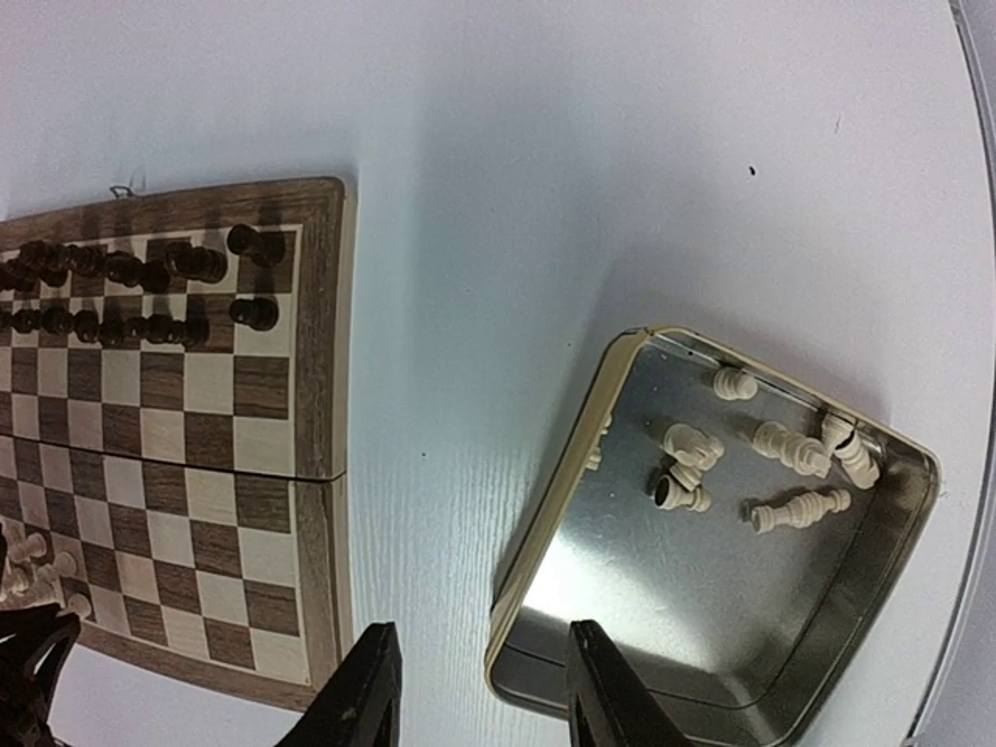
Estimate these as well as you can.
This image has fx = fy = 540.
In the wrist-mounted camera's frame, is an up or a down shift needed to point at the pawn at pixel <254, 312>?
Answer:
up
Current distance from fingertips to the board at pixel <184, 470> in meters? A rough figure will do. Number only.
Answer:
0.22
From the wrist camera view, is the pawn at pixel <254, 312> on the gripper's left side?
Answer:
yes
What is the depth gap between the gripper fingertips and the pawn at pixel <254, 312>, along the approach direction only in meters? A rough figure will do. Number only.
Answer:
0.15
